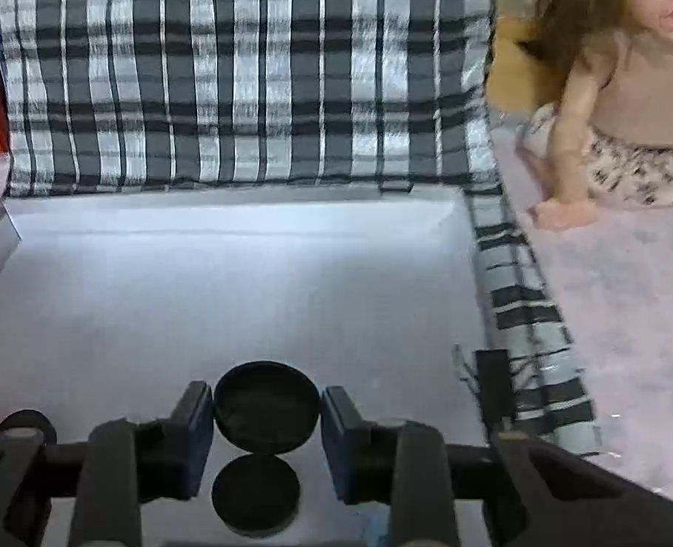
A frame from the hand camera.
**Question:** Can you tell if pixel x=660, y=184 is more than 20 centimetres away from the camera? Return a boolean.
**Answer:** True

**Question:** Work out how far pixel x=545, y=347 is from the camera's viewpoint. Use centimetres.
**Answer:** Approximately 25.6 centimetres

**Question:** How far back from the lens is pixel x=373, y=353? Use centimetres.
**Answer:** Approximately 26.3 centimetres

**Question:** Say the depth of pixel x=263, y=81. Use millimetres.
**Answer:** Approximately 384 millimetres

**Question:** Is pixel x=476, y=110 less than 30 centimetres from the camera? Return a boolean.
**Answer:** False

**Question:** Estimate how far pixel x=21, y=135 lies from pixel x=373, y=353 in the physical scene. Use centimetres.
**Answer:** Approximately 34.8 centimetres

